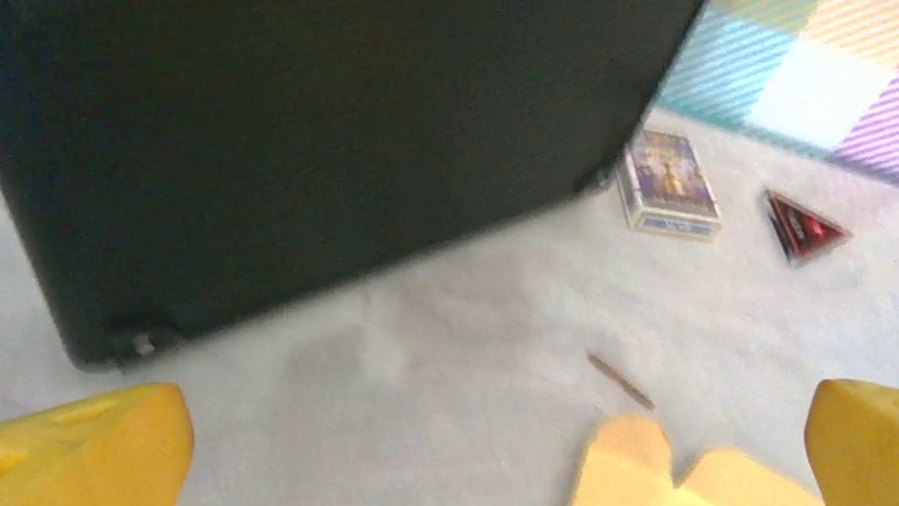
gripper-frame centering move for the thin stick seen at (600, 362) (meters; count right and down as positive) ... [+0.056, +0.150]
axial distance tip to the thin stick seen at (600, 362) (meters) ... 0.177
